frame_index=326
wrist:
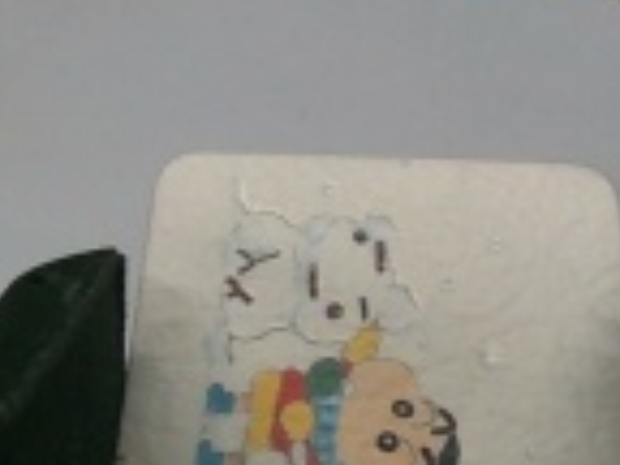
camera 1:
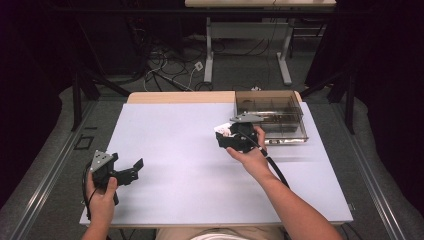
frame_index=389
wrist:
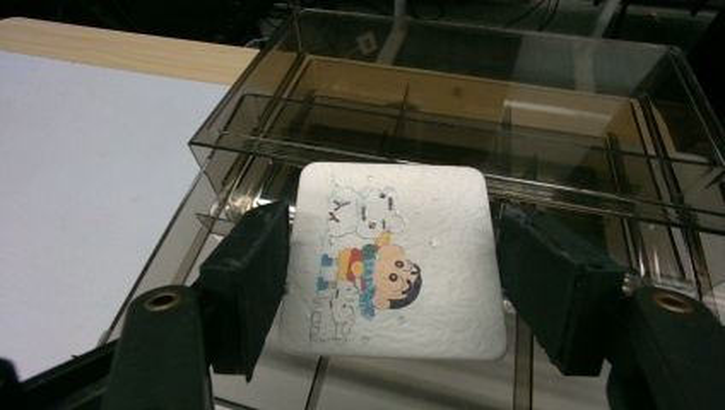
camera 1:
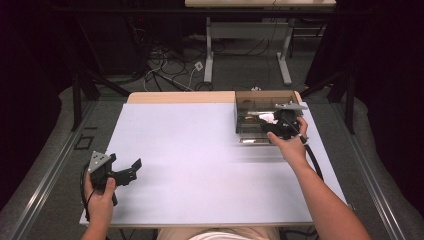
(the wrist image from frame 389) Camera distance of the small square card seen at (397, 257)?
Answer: About 9.1 cm.
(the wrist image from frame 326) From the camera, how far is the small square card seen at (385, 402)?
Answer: About 8.9 cm.
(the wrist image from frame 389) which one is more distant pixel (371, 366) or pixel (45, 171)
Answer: Pixel (45, 171).
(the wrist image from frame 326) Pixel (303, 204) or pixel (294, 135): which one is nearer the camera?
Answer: Pixel (303, 204).
